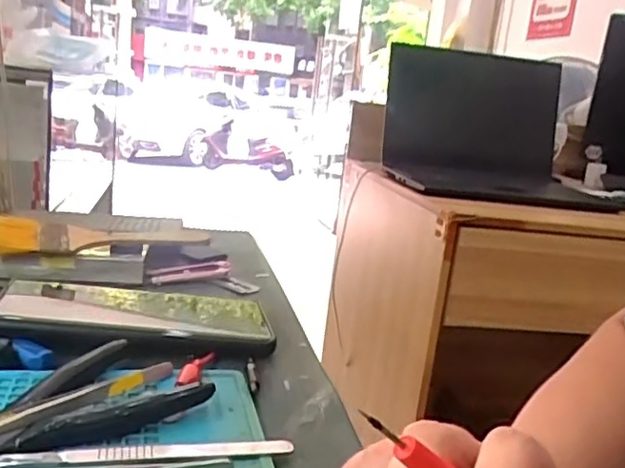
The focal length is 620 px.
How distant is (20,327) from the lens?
334 mm

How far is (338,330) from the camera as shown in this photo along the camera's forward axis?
1.30 meters

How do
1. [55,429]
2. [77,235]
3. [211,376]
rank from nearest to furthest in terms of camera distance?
[55,429] → [211,376] → [77,235]

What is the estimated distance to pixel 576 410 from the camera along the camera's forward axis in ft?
1.18

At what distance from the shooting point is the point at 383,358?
109.2 cm

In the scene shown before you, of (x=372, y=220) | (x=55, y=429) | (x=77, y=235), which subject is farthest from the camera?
(x=372, y=220)

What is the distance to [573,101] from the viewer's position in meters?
1.61

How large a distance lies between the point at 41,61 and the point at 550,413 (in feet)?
6.85

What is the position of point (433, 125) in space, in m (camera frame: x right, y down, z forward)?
(0.230, -0.207, 1.186)

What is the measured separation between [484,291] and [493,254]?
5.4 cm

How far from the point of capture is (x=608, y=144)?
1.43 m

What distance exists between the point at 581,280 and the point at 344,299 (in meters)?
0.49

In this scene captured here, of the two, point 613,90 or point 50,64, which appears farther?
point 50,64

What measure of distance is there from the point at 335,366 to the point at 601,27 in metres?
1.93

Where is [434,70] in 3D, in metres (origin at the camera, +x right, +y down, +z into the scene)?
(0.226, -0.302, 1.156)

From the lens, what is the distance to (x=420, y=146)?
1.19 metres

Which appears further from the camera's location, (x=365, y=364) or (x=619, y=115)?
(x=619, y=115)

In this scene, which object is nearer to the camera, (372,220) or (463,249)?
(463,249)

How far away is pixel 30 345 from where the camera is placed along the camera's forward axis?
331 mm

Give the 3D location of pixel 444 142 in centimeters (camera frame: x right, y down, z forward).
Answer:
(25.4, -17.7, 120.9)

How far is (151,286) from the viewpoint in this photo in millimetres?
481

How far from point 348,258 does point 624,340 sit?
0.81 metres

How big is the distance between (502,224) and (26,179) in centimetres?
89.5
